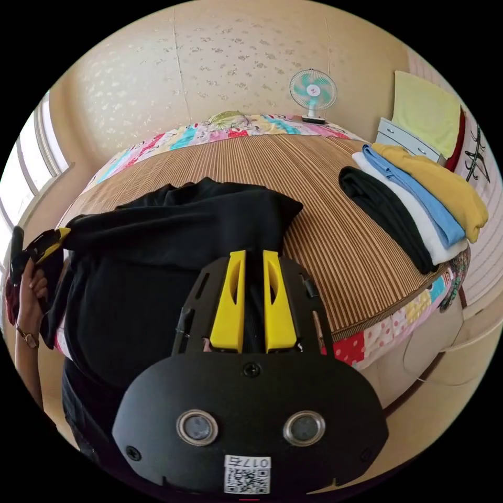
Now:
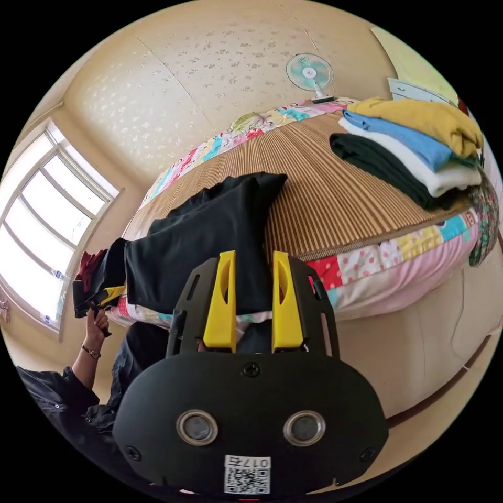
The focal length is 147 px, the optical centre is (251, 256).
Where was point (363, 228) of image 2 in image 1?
[381, 292]
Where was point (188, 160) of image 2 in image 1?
[151, 144]
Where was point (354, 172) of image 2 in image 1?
[363, 216]
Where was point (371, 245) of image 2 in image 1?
[388, 317]
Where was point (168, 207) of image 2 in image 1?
[115, 200]
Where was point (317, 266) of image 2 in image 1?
[345, 342]
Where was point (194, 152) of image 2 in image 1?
[160, 136]
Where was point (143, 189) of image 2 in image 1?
[93, 169]
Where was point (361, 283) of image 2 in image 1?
[377, 351]
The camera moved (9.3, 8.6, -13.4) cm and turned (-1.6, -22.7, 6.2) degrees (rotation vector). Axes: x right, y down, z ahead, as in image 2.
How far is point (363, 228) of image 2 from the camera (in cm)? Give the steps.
Match in image 1: (381, 292)
Lens distortion: too large to triangulate
Depth ≈ 22.7 cm
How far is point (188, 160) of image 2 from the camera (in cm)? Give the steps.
Match in image 1: (151, 144)
Lens distortion: too large to triangulate
Depth ≈ 131.5 cm
